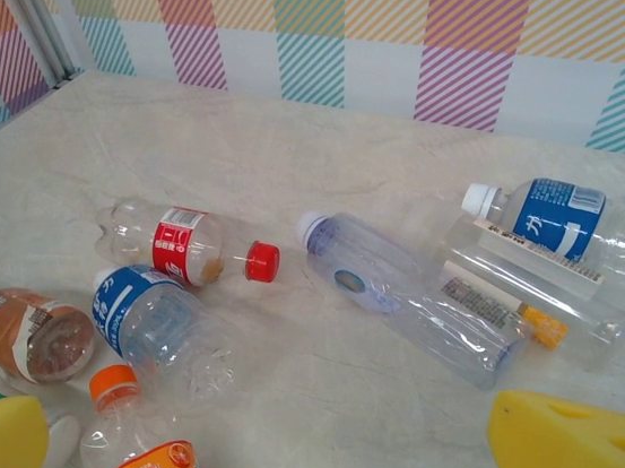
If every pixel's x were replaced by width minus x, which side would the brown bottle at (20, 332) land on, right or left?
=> right
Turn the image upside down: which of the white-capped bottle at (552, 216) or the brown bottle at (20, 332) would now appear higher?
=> the brown bottle
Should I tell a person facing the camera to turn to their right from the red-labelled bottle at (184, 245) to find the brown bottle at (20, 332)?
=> yes
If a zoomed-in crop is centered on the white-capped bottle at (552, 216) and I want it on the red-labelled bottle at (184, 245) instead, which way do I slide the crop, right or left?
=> left
